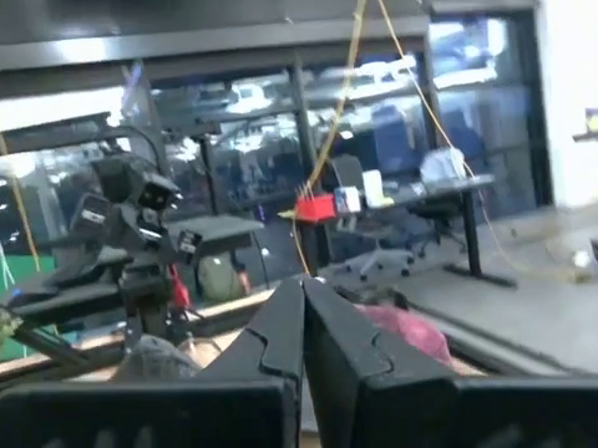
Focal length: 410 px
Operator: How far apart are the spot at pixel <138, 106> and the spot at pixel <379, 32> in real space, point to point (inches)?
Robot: 142.7
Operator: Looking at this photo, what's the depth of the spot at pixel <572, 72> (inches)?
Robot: 180.7
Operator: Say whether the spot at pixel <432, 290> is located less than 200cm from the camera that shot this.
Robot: No.
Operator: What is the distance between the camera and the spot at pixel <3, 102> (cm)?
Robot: 319.2
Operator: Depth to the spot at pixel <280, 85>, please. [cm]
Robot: 393.7
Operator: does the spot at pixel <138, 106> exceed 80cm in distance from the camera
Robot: Yes.
